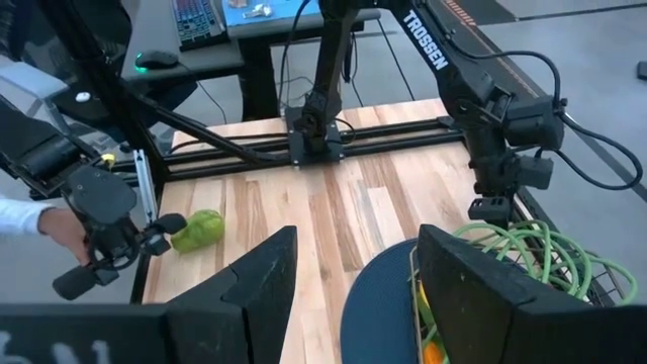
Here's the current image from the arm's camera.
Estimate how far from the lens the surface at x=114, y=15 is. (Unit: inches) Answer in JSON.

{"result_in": 54.1}

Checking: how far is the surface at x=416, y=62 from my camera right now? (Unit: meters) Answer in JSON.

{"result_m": 2.556}

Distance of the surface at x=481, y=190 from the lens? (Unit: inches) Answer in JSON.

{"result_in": 21.9}

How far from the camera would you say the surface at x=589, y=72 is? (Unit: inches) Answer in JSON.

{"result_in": 98.8}

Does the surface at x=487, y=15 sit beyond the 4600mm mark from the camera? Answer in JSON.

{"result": false}

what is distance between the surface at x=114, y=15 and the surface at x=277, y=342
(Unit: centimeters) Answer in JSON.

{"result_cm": 173.2}

